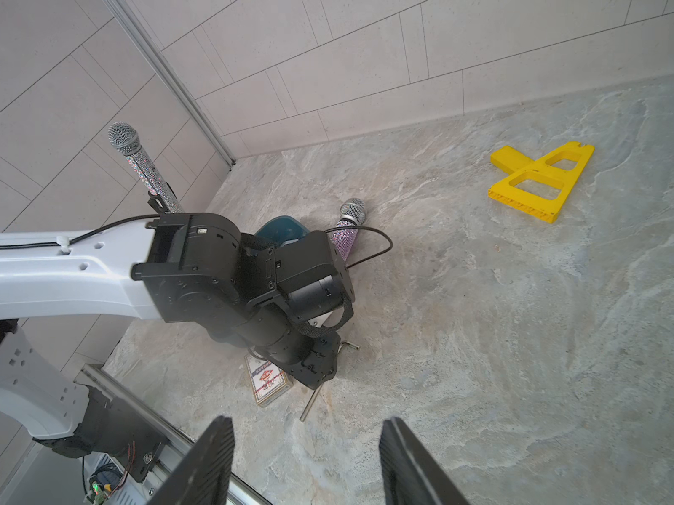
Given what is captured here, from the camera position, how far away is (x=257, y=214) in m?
0.718

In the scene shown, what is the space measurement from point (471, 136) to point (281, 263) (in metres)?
0.490

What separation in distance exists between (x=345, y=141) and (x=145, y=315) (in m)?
0.638

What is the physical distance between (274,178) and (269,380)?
52.7 cm

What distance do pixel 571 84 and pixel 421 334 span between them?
0.494 metres

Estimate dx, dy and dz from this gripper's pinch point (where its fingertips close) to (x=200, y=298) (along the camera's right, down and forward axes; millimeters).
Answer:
(-97, -21, 115)

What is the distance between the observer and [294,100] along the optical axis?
0.759 metres

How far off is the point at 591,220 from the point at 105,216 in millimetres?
976

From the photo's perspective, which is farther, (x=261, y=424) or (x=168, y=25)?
(x=168, y=25)

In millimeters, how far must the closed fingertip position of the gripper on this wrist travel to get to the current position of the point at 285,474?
351

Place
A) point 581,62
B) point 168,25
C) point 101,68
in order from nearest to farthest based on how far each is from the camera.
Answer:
1. point 581,62
2. point 101,68
3. point 168,25

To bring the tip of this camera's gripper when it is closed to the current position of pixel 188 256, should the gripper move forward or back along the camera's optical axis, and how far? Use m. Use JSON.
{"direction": "forward", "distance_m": 0.111}

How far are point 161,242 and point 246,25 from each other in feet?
2.153

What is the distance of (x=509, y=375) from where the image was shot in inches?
13.35

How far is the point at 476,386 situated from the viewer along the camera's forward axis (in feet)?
1.127

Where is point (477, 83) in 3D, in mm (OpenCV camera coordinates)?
(265, -302, 592)

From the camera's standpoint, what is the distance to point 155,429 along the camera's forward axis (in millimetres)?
461

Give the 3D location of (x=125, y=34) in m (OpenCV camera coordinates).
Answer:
(-0.563, -0.539, 0.715)

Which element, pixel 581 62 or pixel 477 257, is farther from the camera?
pixel 581 62

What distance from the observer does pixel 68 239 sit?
18.8 centimetres

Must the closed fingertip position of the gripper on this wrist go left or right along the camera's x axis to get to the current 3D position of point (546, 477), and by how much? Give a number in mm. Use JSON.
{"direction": "right", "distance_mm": 208}

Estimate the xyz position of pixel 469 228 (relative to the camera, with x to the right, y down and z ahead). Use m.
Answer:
(0.201, -0.033, 0.465)

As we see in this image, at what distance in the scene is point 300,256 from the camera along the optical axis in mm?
255

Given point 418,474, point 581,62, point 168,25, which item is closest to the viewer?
point 418,474

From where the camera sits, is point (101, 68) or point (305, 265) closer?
point (305, 265)

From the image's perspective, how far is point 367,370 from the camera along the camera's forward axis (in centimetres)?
39.7

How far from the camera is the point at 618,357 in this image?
1.042ft
